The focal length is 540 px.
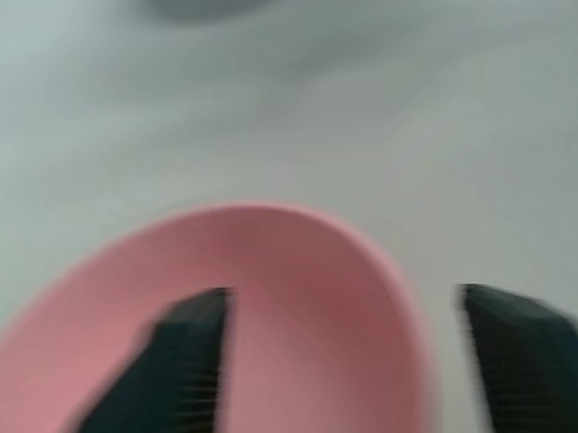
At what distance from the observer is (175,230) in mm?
178

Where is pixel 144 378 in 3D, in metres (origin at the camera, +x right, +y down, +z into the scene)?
(-0.019, 0.021, 0.069)

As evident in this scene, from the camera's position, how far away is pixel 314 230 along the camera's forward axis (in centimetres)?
15.1

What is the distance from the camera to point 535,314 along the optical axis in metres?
0.08

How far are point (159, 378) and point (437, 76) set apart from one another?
7.99 inches

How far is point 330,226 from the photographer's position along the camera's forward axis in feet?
0.48

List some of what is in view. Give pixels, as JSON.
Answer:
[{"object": "pink bowl", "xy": [297, 376]}]

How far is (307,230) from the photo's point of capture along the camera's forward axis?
0.15 meters

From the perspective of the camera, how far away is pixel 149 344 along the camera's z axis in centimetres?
7.6

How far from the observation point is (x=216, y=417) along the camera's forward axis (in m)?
0.08

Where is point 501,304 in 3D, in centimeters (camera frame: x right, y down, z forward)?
(3.5, 1.5, 8.7)

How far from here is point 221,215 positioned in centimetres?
16.9
